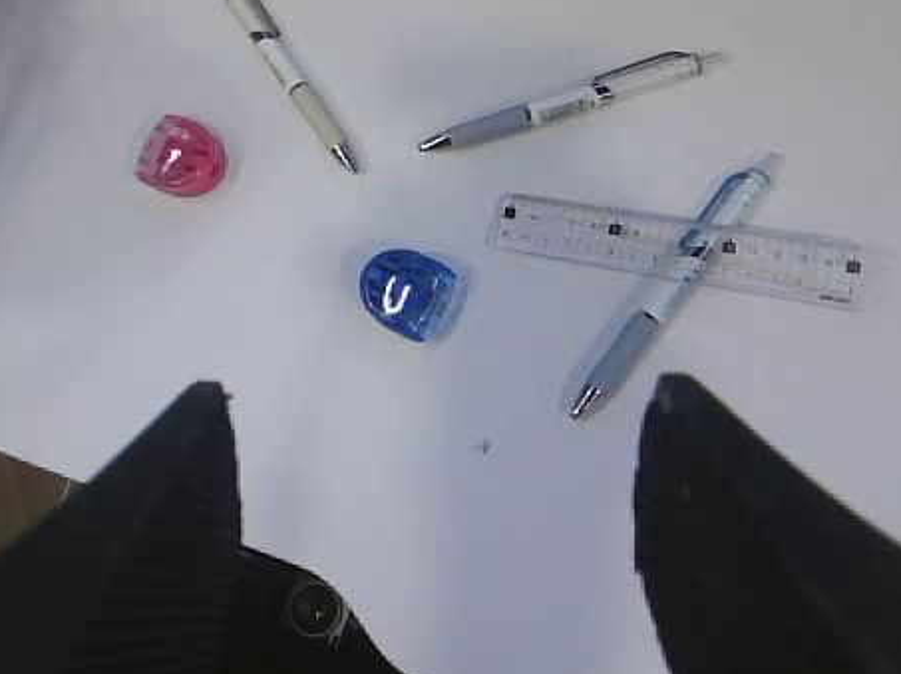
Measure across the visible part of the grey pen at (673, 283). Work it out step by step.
Actual span ≈ 14.9 cm
Endpoints: (574, 419), (768, 154)
Span in the image = √((768 − 574)² + (419 − 154)²) = 328 px
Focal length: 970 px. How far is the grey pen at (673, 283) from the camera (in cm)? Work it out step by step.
Distance = focal length × actual span ÷ span in the image = 970 × 14.9 ÷ 328 = 44.1 cm
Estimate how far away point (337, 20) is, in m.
0.505
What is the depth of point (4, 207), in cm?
50.6
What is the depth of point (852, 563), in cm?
7.8
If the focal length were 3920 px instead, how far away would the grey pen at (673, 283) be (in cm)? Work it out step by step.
Distance = focal length × actual span ÷ span in the image = 3920 × 14.9 ÷ 328 = 178.1 cm
